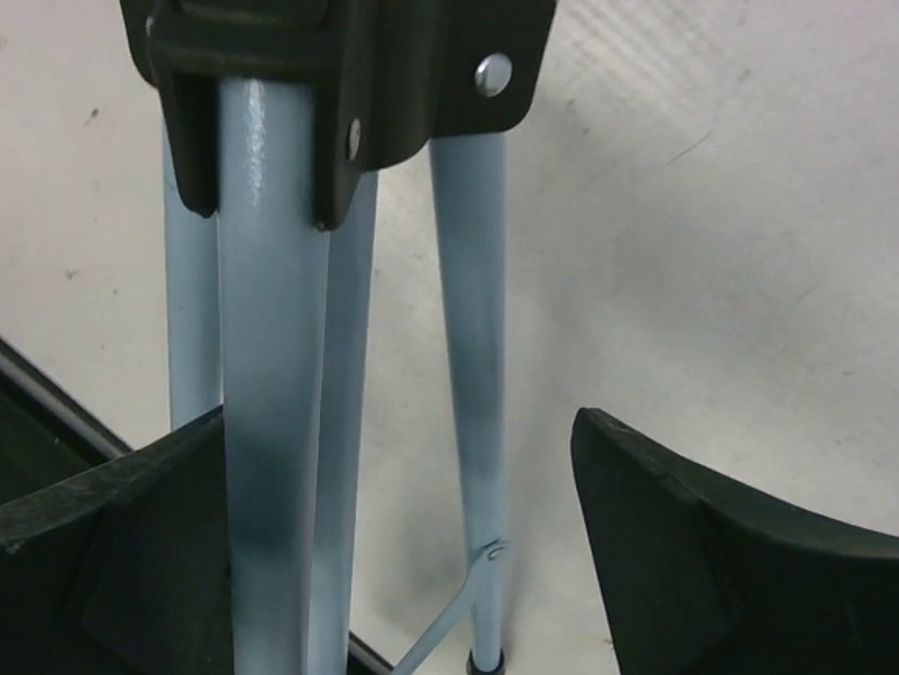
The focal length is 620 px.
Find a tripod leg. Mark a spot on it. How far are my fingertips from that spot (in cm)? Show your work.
Where the fingertips would meet: pixel (410, 419), depth ≈ 14.9 cm
Tripod leg: pixel (272, 246), depth ≈ 7.6 cm
Forward = object depth − fingertip depth = 7.6 − 14.9 = -7.3 cm
Right of the fingertips ≈ -1.6 cm
Down from the fingertips ≈ -3.0 cm
Straight-line distance = √(forward² + right² + down²) = √((-7.3)² + (-1.6)² + (-3.0)²) = 8.1 cm
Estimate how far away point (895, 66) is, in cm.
19.3
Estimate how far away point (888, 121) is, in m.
0.20
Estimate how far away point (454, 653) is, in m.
0.33
